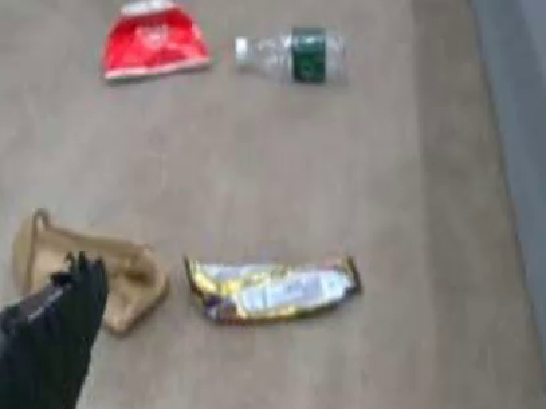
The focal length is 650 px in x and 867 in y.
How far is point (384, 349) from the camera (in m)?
0.727
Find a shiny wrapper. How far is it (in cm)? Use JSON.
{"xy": [271, 288], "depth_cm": 74.5}
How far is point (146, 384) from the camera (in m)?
0.664
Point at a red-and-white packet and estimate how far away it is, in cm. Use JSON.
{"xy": [154, 42], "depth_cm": 103.7}
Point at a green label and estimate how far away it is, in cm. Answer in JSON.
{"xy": [310, 55], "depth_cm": 104.4}
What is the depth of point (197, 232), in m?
0.817
